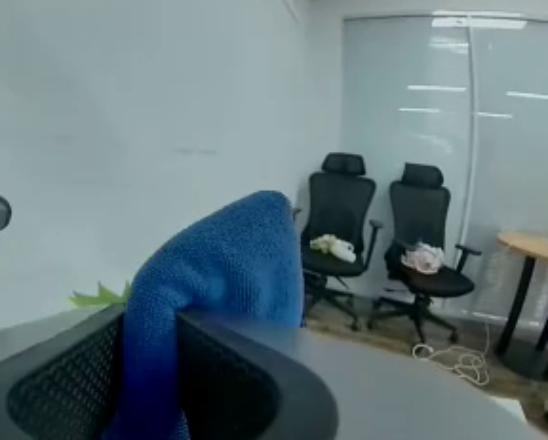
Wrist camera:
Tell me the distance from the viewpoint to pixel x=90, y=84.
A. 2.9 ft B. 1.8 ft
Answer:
B
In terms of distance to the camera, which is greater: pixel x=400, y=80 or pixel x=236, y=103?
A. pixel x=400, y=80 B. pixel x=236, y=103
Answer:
A
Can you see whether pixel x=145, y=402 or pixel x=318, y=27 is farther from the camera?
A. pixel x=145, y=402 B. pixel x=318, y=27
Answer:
B
